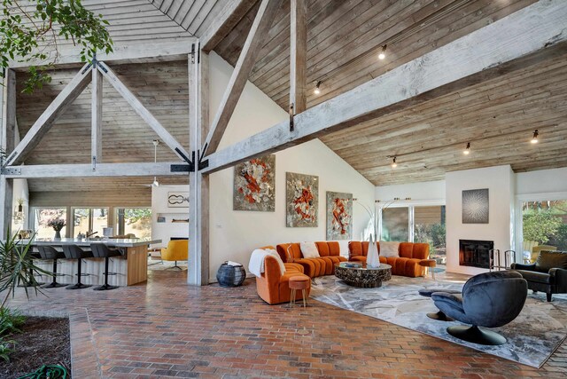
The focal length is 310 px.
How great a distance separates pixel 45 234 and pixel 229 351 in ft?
38.7

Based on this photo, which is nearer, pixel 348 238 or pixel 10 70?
pixel 10 70

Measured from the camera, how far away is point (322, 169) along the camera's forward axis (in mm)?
9281

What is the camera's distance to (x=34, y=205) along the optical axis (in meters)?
10.7

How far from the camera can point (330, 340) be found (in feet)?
12.1

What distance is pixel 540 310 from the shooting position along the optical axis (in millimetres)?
5035

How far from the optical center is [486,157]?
7504mm

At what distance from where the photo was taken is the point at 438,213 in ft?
30.7

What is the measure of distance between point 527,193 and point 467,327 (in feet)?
17.3

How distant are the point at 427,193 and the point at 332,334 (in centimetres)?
691

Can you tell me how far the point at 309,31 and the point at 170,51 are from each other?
300 cm

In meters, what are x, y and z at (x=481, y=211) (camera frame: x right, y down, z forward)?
(5.01, 0.56, 7.92)

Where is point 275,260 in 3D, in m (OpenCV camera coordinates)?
(-0.13, 1.19, 5.27)

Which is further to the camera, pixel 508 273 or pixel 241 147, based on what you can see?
pixel 241 147

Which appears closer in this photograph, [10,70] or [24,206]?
[10,70]

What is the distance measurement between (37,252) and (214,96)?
16.2ft

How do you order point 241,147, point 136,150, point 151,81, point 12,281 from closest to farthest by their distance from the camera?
point 12,281
point 241,147
point 151,81
point 136,150

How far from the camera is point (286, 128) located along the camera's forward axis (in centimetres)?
386

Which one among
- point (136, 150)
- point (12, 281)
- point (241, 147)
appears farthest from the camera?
point (136, 150)

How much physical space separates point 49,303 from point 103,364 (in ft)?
9.42

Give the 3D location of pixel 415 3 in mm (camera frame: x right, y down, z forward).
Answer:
(1974, -2779, 4695)

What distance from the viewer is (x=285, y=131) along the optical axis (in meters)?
3.88

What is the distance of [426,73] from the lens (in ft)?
7.82
